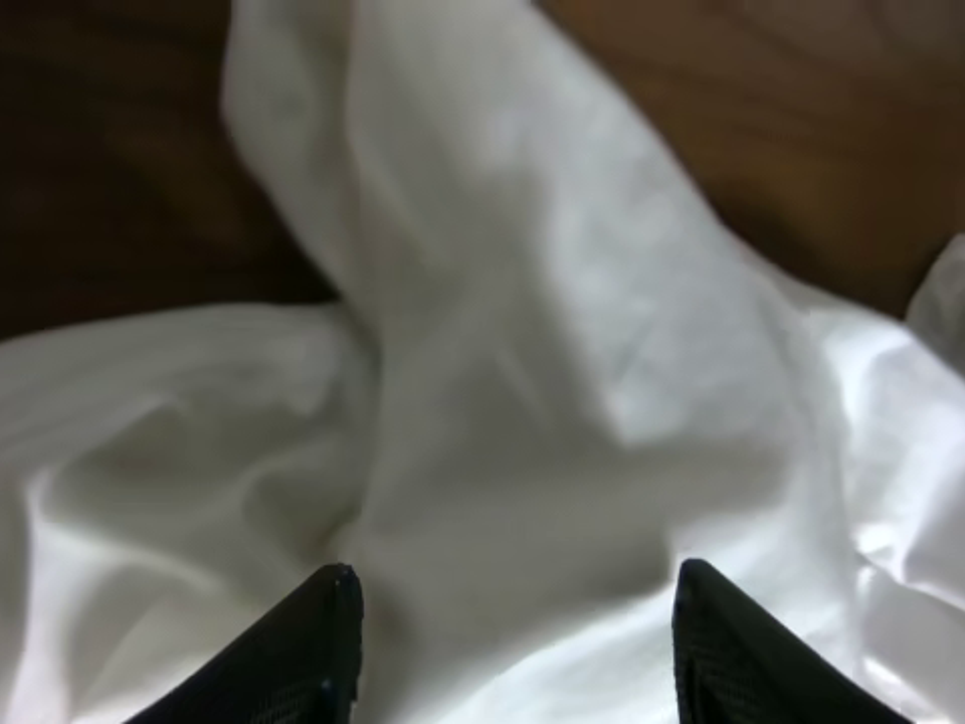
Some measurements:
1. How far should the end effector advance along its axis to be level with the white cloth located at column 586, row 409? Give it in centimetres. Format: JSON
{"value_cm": 1.9}
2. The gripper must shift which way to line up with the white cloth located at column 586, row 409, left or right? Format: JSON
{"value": "right"}
